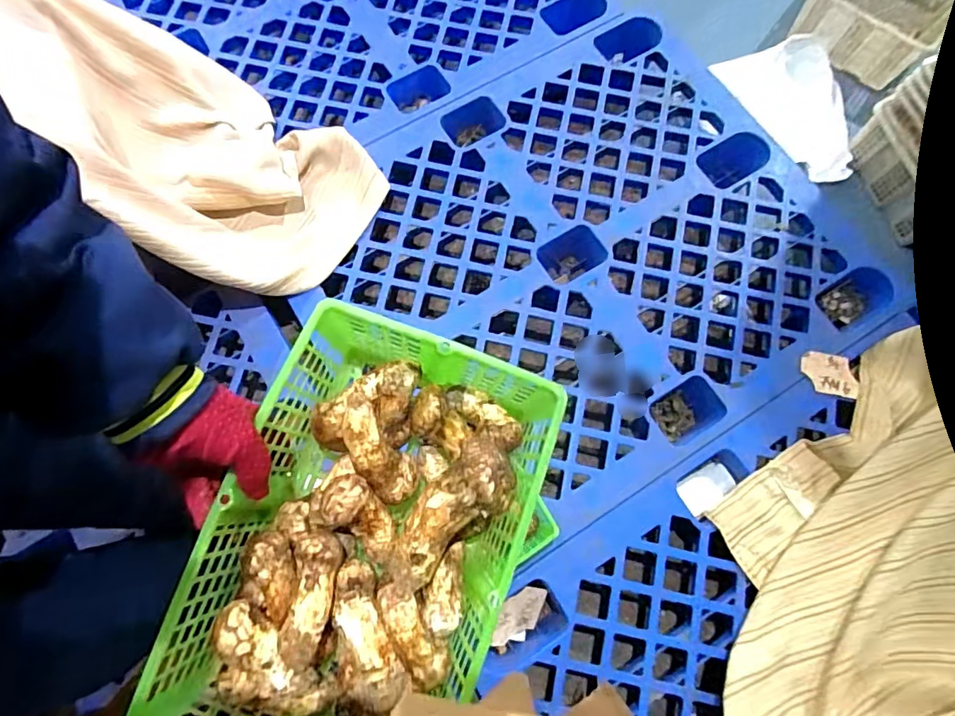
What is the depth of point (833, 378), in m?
1.040
